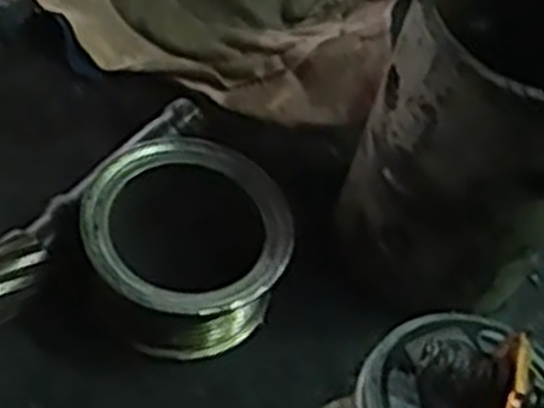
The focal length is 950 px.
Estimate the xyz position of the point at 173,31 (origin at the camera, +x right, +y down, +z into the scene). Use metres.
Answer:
(-0.039, -0.069, 0.378)

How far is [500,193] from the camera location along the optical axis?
0.880 ft

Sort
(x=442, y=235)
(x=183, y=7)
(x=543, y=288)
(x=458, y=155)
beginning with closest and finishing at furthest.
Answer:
(x=458, y=155), (x=442, y=235), (x=543, y=288), (x=183, y=7)

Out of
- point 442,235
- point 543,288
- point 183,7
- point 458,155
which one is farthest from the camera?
point 183,7

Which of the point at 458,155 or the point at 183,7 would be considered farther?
the point at 183,7

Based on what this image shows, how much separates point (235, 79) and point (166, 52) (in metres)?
0.03

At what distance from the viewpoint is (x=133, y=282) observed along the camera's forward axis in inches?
10.86

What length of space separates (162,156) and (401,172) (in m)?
0.08

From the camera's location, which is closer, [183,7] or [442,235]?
[442,235]

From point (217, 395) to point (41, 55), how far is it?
0.506 feet

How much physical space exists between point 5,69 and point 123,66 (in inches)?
1.79

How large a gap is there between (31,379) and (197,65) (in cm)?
14.3

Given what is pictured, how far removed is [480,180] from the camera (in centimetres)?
26.4

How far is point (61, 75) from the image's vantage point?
1.172ft

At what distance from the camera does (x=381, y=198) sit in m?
0.30

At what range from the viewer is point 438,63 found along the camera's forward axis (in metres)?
0.25

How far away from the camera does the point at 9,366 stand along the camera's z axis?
0.29m

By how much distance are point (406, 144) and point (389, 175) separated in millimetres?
16

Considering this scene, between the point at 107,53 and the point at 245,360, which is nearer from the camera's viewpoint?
the point at 245,360

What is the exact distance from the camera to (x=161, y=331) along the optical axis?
0.976 ft

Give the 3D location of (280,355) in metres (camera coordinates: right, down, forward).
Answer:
(0.003, 0.048, 0.300)

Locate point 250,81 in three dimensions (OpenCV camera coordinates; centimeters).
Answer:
(-0.8, -4.8, 36.7)

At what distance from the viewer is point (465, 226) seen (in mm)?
280
